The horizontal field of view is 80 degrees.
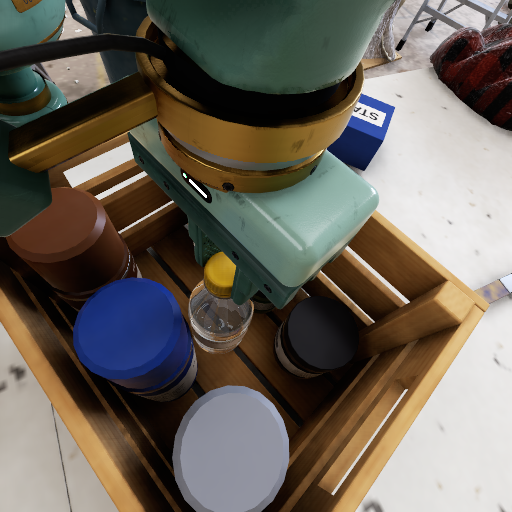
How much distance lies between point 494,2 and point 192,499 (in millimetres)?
5057

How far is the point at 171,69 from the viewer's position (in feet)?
0.269

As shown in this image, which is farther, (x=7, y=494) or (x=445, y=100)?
(x=445, y=100)

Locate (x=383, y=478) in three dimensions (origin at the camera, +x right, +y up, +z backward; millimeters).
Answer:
(140, -244, -334)

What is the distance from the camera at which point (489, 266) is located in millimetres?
491

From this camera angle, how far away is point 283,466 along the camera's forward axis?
148 millimetres

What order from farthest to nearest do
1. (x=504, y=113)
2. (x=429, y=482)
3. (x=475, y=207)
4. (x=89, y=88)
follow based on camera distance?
(x=89, y=88) → (x=504, y=113) → (x=475, y=207) → (x=429, y=482)

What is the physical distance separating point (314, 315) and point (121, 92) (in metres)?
0.266

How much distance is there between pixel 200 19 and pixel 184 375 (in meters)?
0.227

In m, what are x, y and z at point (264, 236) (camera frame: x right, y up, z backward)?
(0.003, 0.007, -0.105)

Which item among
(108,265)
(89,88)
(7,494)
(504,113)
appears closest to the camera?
(108,265)

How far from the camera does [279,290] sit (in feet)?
0.403

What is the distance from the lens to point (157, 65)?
0.090m

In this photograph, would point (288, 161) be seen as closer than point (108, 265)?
Yes

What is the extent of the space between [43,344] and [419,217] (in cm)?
54.0

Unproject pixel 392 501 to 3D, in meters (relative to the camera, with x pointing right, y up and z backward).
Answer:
(0.146, -0.262, -0.325)

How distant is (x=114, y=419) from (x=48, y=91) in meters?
0.775

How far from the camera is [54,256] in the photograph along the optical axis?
0.182 metres

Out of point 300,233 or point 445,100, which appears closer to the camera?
point 300,233

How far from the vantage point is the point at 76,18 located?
1010mm

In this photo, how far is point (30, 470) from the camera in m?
0.297

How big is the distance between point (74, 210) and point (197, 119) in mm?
157

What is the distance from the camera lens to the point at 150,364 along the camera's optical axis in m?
0.162
